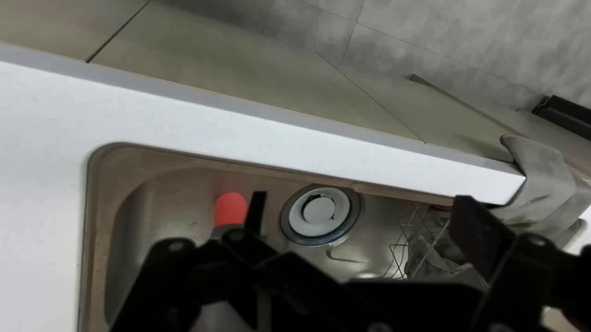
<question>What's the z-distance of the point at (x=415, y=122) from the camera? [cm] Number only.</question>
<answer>64.1</answer>
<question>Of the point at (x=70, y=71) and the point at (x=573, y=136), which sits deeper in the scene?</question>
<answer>point at (x=573, y=136)</answer>
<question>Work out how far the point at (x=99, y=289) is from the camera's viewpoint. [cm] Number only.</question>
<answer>45.0</answer>
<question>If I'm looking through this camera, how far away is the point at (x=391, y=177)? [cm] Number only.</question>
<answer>45.1</answer>
